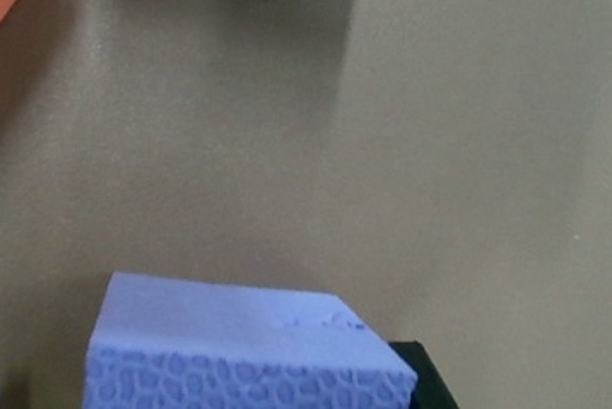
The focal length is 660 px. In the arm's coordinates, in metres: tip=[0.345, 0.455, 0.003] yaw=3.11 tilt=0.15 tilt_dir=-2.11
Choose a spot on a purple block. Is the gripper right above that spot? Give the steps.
Purple block: pixel (241, 403)
Spot straight below the gripper: (192, 355)
Error right in the image ≈ 0.008 m
Error up in the image ≈ 0.008 m (as if seen from straight overhead; perspective puts the point's pixel below the landing spot)
Image right, in the arm's axes = (cos(yaw), sin(yaw)) = (cos(3.11), sin(3.11)) = (-1.000, 0.032)
Image up, in the arm's axes = (-sin(yaw), cos(yaw)) = (-0.032, -1.000)
Move = error right × image right + error up × image up = 0.008 × (-1.000, 0.032) + 0.008 × (-0.032, -1.000) = (-0.008, -0.008) m
Goal = tip + move = (0.345, 0.455) + (-0.008, -0.008) = (0.337, 0.447) m
Distance to move = √((-0.008)² + (-0.008)²) = 0.011 m
Lined up (within 0.02 m)? 0.011 < 0.02, so yes
